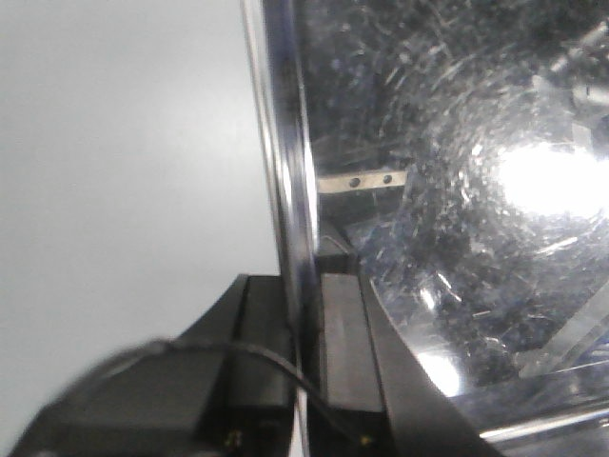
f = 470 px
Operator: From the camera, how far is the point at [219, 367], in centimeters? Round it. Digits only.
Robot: 7
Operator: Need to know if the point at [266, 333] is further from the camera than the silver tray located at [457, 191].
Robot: no
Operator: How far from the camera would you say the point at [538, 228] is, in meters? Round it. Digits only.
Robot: 0.18
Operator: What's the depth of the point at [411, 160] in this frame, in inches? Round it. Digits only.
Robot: 7
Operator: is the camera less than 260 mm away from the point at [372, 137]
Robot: yes
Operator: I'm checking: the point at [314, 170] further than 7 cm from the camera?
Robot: yes
